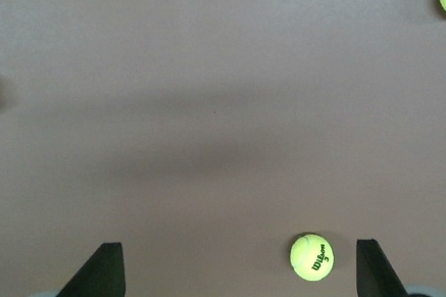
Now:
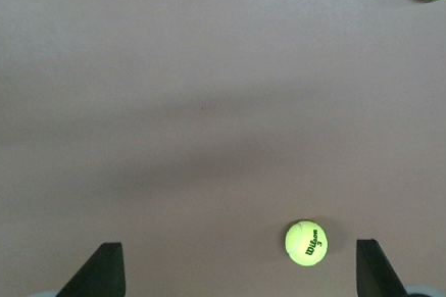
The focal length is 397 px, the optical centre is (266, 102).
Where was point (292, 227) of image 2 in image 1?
[298, 239]
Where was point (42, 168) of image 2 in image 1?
[41, 163]
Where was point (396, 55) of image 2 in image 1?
[417, 72]
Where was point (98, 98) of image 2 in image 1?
[107, 94]
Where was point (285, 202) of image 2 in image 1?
[292, 214]
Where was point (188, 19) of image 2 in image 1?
[207, 20]
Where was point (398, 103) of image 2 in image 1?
[415, 121]
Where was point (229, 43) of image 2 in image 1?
[248, 47]
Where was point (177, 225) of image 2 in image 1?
[178, 230]
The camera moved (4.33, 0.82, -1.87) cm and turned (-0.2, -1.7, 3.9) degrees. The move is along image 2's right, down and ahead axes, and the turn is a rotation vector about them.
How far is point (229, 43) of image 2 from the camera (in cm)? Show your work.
In image 1: (248, 47)
Lens distortion: small
Corrected for the turn = (248, 47) rotated by (0.2, 1.7, -3.9) degrees = (256, 47)
Disparity in x = 256 - 229 = 27 px
Pixels from centre = 256 - 266 = -10 px
Depth = (focal length * move right - pixels from centre * move ahead) / disparity = (397 * 4.33 - (-10) * (-1.87)) / 27 = (1719.01 - 18.7) / 27 = 1700.31 / 27 = 63.0 cm
